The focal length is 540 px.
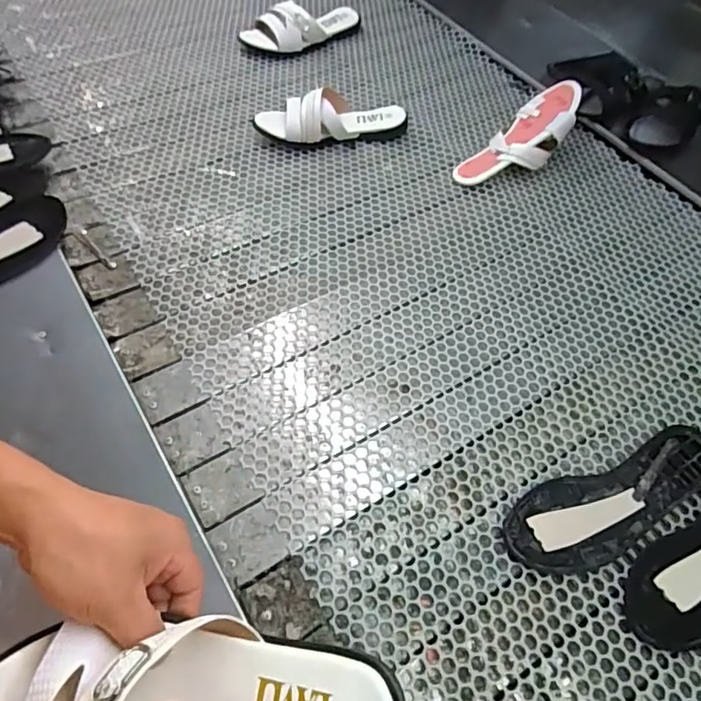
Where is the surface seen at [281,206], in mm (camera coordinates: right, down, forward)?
(-102, -213, 801)

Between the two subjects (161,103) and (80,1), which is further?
(80,1)

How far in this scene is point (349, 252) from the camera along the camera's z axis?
75.2cm

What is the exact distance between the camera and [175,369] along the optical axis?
63.3 cm

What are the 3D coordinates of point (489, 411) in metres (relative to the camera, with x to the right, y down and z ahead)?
(0.161, 0.070, 0.630)

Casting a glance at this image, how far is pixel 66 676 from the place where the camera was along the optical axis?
295 mm

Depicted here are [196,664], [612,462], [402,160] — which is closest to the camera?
[196,664]

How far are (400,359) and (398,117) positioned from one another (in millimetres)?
461

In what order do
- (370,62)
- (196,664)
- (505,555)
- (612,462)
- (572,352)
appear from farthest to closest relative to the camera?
(370,62) → (572,352) → (612,462) → (505,555) → (196,664)

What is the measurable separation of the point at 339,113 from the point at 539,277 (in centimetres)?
43.4

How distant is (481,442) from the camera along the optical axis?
0.605m

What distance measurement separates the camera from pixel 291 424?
0.605 m

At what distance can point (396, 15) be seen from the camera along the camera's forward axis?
113.2 centimetres

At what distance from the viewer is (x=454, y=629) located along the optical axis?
49.9 cm

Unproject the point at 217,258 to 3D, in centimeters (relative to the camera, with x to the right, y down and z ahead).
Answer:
(-18.0, -12.4, 73.4)

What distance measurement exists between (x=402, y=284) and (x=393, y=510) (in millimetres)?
300

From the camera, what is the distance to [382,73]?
1.030 m

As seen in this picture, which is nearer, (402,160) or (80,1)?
(402,160)

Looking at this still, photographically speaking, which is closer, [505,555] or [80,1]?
[505,555]

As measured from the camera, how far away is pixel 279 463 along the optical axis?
0.579 metres

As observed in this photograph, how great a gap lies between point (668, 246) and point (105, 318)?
790 millimetres

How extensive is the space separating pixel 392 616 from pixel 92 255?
575 mm

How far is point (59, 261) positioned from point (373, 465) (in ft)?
1.501
